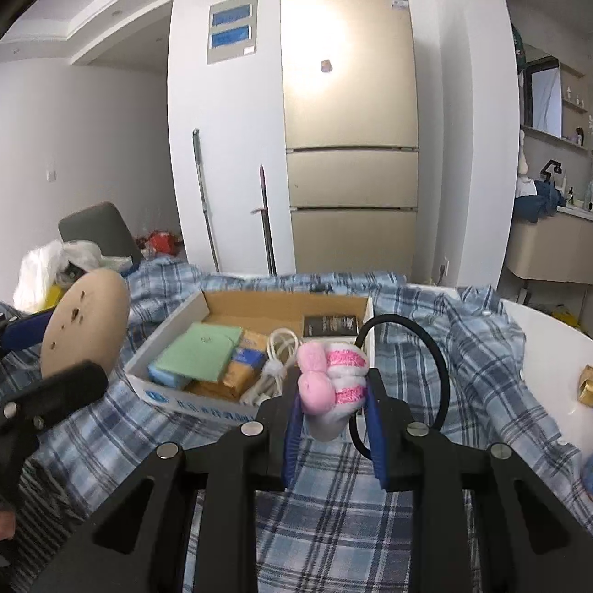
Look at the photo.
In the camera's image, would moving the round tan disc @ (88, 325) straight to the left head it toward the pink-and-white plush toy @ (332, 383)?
no
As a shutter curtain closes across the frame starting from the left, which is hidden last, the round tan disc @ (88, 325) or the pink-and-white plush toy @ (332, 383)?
the pink-and-white plush toy
